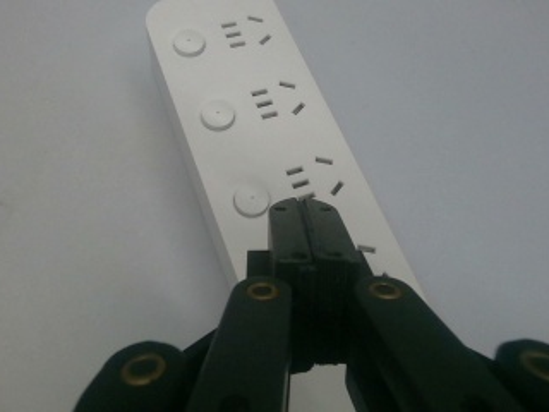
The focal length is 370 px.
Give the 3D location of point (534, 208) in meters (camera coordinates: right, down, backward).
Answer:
(0.143, 0.001, -0.210)

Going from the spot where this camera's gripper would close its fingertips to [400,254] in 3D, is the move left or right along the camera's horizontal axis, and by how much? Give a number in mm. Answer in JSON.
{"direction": "right", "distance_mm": 46}

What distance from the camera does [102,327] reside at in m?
0.15

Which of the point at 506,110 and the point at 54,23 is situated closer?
the point at 54,23

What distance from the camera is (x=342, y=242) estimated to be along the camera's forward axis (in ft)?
0.28

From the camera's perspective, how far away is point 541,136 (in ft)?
0.75

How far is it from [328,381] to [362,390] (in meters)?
0.04

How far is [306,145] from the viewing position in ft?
0.53

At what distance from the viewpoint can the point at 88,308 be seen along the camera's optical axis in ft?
0.51

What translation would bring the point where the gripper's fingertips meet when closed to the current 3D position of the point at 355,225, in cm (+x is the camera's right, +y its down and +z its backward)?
(2.9, -0.1, -4.0)

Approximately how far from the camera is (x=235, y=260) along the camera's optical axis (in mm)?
140

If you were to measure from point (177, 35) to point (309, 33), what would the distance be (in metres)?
0.09

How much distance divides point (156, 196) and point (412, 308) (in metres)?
0.14

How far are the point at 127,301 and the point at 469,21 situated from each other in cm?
27.2

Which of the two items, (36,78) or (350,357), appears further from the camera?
(36,78)

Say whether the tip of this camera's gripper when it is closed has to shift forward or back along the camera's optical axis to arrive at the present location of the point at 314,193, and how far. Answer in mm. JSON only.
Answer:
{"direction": "forward", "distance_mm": 43}

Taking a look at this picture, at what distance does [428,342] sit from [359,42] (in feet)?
0.70

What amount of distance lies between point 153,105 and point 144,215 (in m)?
0.06

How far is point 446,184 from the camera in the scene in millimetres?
206

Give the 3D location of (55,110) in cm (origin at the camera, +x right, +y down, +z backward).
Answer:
(-11.1, -4.8, -18.3)

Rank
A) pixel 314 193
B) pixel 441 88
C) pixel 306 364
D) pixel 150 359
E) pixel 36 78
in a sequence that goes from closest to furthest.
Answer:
pixel 150 359, pixel 306 364, pixel 314 193, pixel 36 78, pixel 441 88

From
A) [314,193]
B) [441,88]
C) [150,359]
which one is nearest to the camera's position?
[150,359]

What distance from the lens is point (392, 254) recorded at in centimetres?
15.1

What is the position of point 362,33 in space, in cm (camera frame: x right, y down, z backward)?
(5.5, -10.8, -23.5)

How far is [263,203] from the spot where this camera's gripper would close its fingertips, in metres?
0.04

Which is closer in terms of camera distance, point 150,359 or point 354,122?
point 150,359

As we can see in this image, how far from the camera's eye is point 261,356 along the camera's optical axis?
0.186 ft
